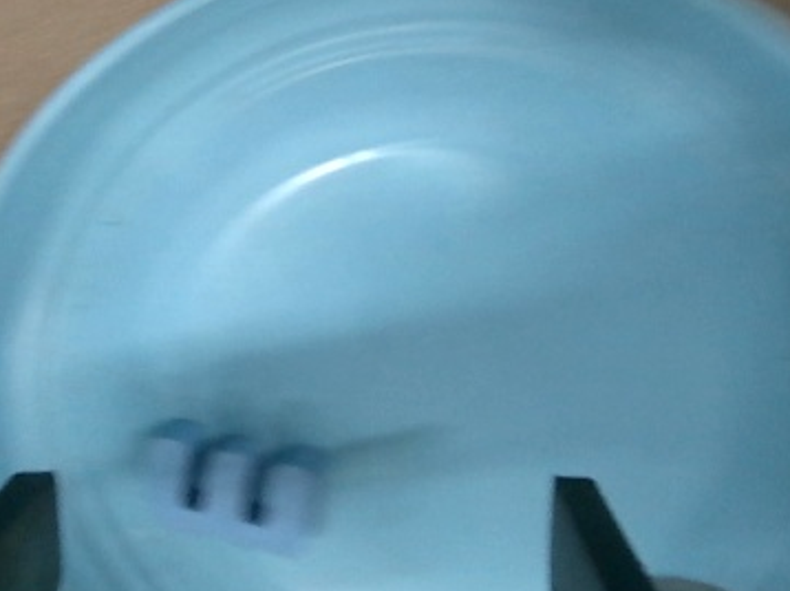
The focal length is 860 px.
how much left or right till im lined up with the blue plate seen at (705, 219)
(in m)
0.080 m to the right or so.
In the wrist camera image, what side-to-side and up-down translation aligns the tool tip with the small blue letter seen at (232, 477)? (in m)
Slide 0.016 m to the left and 0.002 m up.
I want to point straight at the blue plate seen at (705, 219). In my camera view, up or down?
Up.
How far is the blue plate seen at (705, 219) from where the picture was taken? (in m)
The depth is 0.170 m.
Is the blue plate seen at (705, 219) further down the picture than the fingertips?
No.
